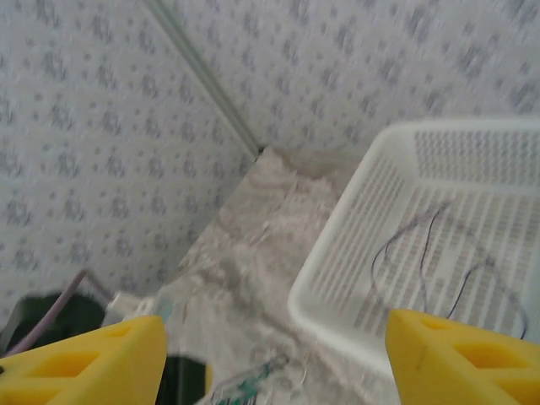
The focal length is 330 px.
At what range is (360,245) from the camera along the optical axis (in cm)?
48.1

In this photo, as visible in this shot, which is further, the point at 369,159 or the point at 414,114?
the point at 414,114

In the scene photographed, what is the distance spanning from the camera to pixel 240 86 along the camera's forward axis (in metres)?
0.756

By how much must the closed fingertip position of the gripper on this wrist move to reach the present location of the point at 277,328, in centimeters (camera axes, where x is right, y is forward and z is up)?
(0.8, 41.8, -16.0)

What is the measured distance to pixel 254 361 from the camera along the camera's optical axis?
494 millimetres

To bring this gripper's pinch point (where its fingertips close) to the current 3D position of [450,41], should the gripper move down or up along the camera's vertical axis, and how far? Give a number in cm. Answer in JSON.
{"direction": "up", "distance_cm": 24.9}

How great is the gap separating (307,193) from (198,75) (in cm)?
38.0

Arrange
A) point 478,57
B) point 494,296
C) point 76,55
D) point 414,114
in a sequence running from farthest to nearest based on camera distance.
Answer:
point 76,55, point 414,114, point 478,57, point 494,296

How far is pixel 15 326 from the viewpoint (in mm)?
263

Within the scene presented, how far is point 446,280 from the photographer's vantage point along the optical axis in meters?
0.427

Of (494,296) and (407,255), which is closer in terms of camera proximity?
(494,296)

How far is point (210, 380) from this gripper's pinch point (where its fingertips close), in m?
0.339

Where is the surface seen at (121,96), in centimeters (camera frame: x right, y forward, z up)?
(-30.1, 66.0, 21.4)

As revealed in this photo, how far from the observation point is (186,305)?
64.1 centimetres

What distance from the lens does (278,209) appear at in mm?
689

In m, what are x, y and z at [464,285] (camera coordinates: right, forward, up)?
(0.244, 0.412, -0.104)

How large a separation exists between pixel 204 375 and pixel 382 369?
19.6 centimetres

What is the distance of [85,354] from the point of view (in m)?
0.072

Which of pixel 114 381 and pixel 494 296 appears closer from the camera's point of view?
pixel 114 381

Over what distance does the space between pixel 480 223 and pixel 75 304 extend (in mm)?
500

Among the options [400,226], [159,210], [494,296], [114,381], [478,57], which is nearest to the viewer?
[114,381]

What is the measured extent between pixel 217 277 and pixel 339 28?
1.599 ft

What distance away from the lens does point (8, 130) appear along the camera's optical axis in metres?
0.541

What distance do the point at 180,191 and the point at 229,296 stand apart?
306 mm

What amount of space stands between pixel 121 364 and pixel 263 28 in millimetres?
622

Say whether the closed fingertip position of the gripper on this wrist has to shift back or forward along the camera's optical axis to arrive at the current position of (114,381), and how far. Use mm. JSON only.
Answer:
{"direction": "back", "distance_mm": 27}

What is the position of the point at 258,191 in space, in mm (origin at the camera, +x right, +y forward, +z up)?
(-29, 764, 27)
